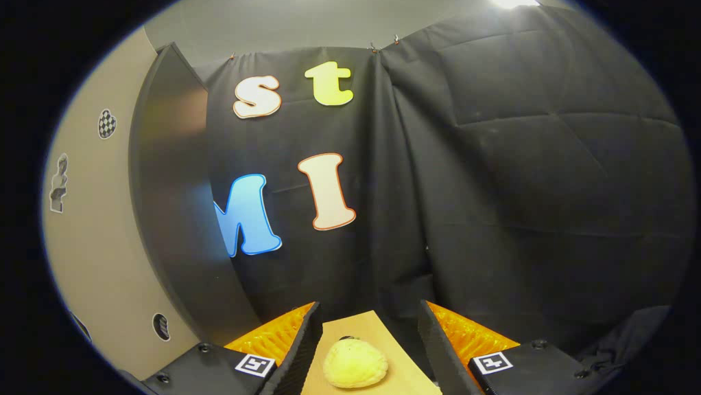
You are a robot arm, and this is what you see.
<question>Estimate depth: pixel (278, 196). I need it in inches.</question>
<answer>26.5 inches</answer>
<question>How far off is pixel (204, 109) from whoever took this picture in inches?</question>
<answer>17.2 inches</answer>
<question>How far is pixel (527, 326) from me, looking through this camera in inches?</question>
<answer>15.7 inches</answer>
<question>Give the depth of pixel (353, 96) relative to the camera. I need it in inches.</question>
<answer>31.2 inches</answer>
